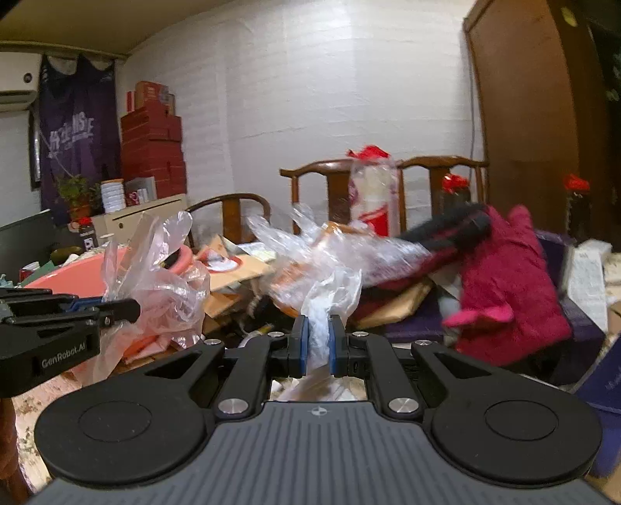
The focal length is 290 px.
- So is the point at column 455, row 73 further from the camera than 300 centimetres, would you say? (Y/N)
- N
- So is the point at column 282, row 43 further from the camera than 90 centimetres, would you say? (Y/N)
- Y
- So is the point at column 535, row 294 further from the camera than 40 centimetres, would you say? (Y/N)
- N
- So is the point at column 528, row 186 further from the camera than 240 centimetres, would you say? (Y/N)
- N
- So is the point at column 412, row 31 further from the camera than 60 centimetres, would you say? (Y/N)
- Y
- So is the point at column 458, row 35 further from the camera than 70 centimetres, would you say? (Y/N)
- Y
